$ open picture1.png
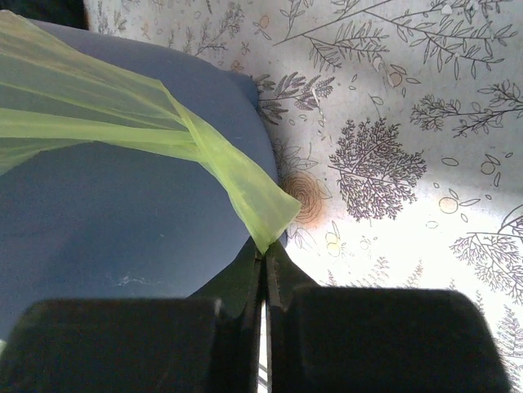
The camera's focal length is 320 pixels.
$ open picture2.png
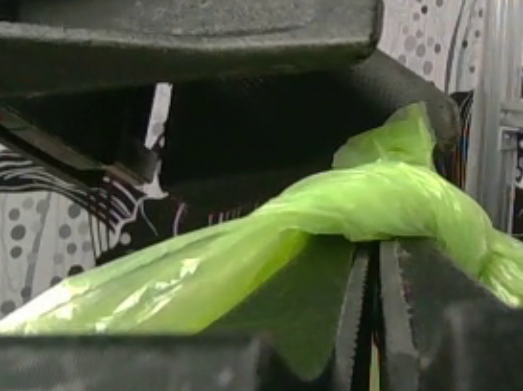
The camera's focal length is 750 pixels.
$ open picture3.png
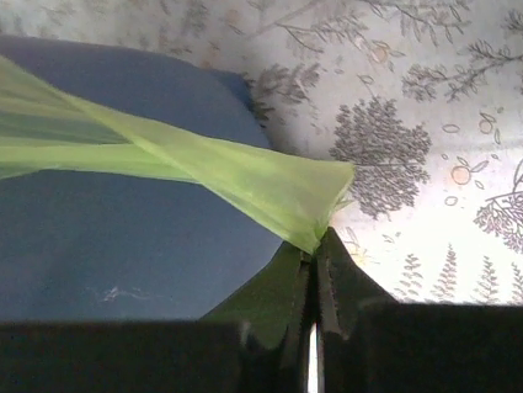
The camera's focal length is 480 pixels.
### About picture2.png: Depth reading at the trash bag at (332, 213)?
About 11.7 centimeters.

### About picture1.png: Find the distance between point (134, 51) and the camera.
Looks like 14.6 centimeters.

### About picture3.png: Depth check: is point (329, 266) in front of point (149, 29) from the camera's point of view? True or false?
true

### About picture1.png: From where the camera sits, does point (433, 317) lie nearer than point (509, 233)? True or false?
true

